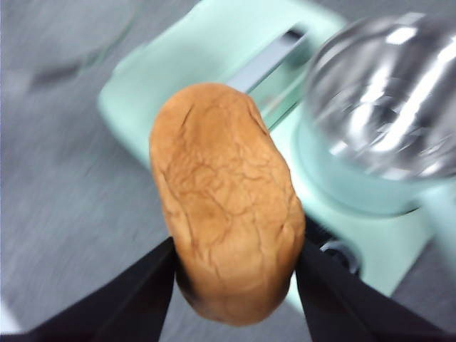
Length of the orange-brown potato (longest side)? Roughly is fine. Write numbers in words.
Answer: eighty-seven millimetres
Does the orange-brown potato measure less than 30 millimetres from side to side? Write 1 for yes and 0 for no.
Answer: 0
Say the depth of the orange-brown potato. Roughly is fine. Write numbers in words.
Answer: one hundred five millimetres
